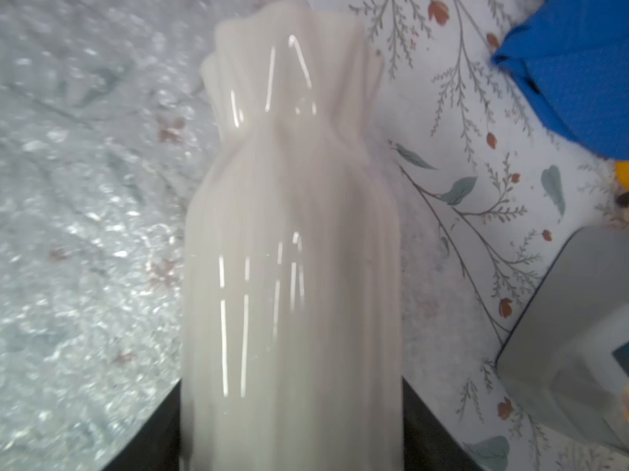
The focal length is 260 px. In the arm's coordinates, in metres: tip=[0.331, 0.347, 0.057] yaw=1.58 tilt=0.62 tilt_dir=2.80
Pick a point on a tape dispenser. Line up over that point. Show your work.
Tape dispenser: pixel (592, 326)
Spot straight below the gripper: (277, 349)
Offset right in the image ≈ 0.159 m
Offset up in the image ≈ 0.010 m
Image right, in the arm's axes = (cos(yaw), sin(yaw)) = (cos(1.58), sin(1.58)) = (-0.009, 1.000)
Image up, in the arm's axes = (-sin(yaw), cos(yaw)) = (-1.000, -0.009)
Move = offset right · image right + offset up · image up = 0.159 · (-0.009, 1.000) + 0.010 · (-1.000, -0.009) = (-0.011, 0.159) m
Target = tip + move = (0.331, 0.347) + (-0.011, 0.159) = (0.320, 0.506) m
Length of the move = √((-0.011)² + 0.159²) = 0.159 m
Lined up before moving (within 0.02 m)? 0.159 ≥ 0.02, so no
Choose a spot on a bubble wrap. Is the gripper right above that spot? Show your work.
Bubble wrap: pixel (41, 253)
Spot straight below the gripper: (277, 349)
Offset right in the image ≈ -0.102 m
Offset up in the image ≈ 0.043 m
Image right, in the arm's axes = (cos(yaw), sin(yaw)) = (cos(1.58), sin(1.58)) = (-0.009, 1.000)
Image up, in the arm's axes = (-sin(yaw), cos(yaw)) = (-1.000, -0.009)
Move = offset right · image right + offset up · image up = -0.102 · (-0.009, 1.000) + 0.043 · (-1.000, -0.009) = (-0.042, -0.102) m
Target = tip + move = (0.331, 0.347) + (-0.042, -0.102) = (0.289, 0.245) m
Length of the move = √((-0.042)² + (-0.102)²) = 0.110 m
Lined up (within 0.02 m)? 0.110 ≥ 0.02, so no
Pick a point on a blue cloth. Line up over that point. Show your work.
Blue cloth: pixel (592, 73)
Spot straight below the gripper: (277, 349)
Offset right in the image ≈ 0.182 m
Offset up in the image ≈ 0.144 m
Image right, in the arm's axes = (cos(yaw), sin(yaw)) = (cos(1.58), sin(1.58)) = (-0.009, 1.000)
Image up, in the arm's axes = (-sin(yaw), cos(yaw)) = (-1.000, -0.009)
Move = offset right · image right + offset up · image up = 0.182 · (-0.009, 1.000) + 0.144 · (-1.000, -0.009) = (-0.146, 0.181) m
Target = tip + move = (0.331, 0.347) + (-0.146, 0.181) = (0.185, 0.528) m
Length of the move = √((-0.146)² + 0.181²) = 0.233 m
Lined up before moving (within 0.02 m)? 0.233 ≥ 0.02, so no
